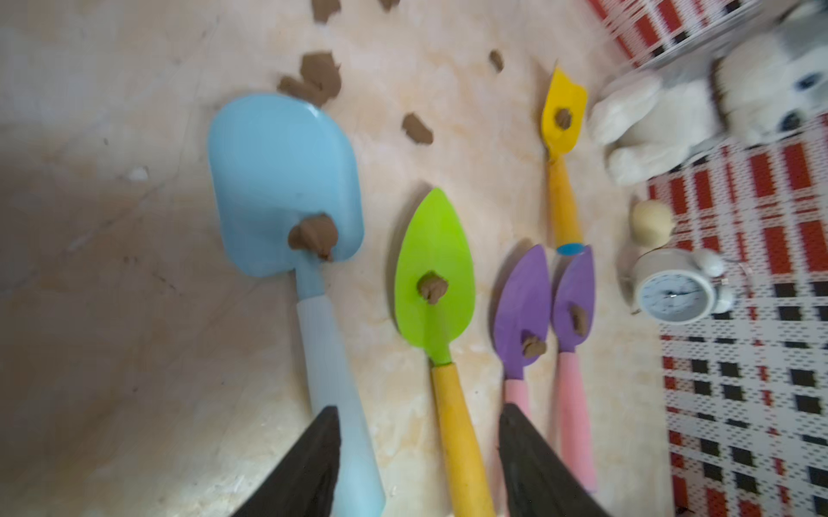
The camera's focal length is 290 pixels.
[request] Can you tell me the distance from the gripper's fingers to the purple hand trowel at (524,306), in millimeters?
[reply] 185 mm
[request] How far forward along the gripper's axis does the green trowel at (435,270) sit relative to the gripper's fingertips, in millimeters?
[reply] 120 mm
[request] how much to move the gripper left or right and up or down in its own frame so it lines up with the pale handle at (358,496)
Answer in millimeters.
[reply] Left by 28 mm / down by 65 mm
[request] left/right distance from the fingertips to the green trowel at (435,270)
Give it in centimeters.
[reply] Right by 1.2 cm
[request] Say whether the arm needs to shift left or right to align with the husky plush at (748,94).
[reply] Right
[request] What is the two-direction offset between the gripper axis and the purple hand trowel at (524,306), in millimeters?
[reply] Right by 93 mm / down by 64 mm
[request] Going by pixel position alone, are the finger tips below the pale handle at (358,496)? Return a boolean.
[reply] False
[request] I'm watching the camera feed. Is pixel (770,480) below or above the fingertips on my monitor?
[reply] Below
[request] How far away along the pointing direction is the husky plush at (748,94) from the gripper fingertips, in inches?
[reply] 10.6 in
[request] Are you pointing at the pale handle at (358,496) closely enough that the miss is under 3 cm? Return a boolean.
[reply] False
